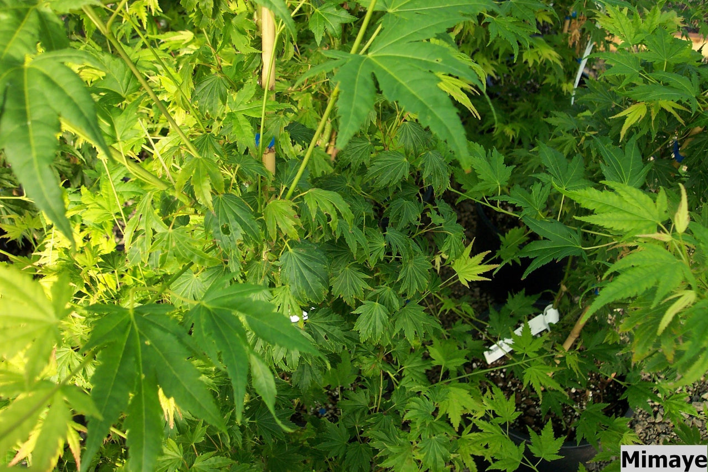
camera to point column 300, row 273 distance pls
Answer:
51.4 cm
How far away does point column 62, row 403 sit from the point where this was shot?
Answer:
34.5 cm
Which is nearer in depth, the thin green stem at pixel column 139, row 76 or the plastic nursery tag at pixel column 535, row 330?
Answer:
the thin green stem
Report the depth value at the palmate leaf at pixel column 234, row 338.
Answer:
38.9 cm
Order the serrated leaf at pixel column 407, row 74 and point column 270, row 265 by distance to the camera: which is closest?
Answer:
the serrated leaf at pixel column 407, row 74
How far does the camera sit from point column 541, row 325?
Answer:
77.6 cm
